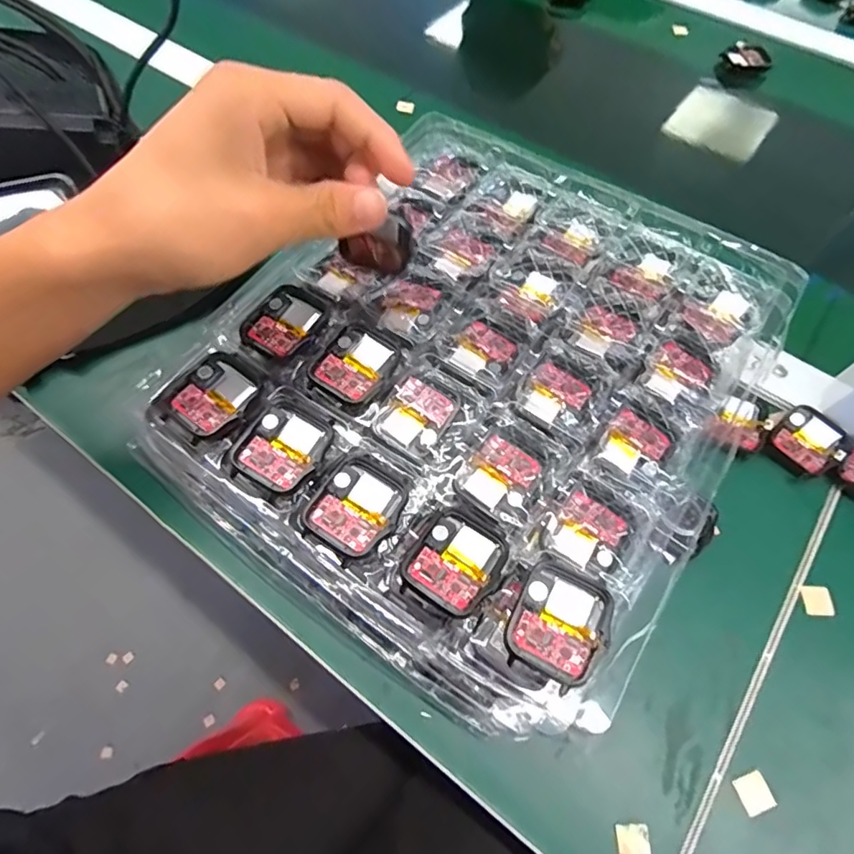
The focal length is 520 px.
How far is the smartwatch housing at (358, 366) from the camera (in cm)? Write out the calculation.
Edge pixels: (375, 336), (329, 394)
True span: about 3.9 cm
Span in pixels = sqrt((375 - 329)^2 + (394 - 336)^2) = 74 px
Distance = focal length * true span / span in pixels = 520 * 3.9 / 74 = 27.4 cm
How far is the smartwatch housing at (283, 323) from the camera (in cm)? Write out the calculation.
Edge pixels: (316, 297), (260, 353)
True span: about 4.4 cm
Span in pixels = sqrt((316 - 260)^2 + (353 - 297)^2) = 79 px
Distance = focal length * true span / span in pixels = 520 * 4.4 / 79 = 29.0 cm
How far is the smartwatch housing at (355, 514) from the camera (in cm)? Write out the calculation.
Edge pixels: (388, 470), (330, 547)
True span: about 4.5 cm
Span in pixels = sqrt((388 - 330)^2 + (547 - 470)^2) = 96 px
Distance = focal length * true span / span in pixels = 520 * 4.5 / 96 = 24.4 cm
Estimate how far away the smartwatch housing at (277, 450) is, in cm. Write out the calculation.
Edge pixels: (312, 408), (257, 483)
True span: about 4.5 cm
Span in pixels = sqrt((312 - 257)^2 + (483 - 408)^2) = 93 px
Distance = focal length * true span / span in pixels = 520 * 4.5 / 93 = 25.2 cm
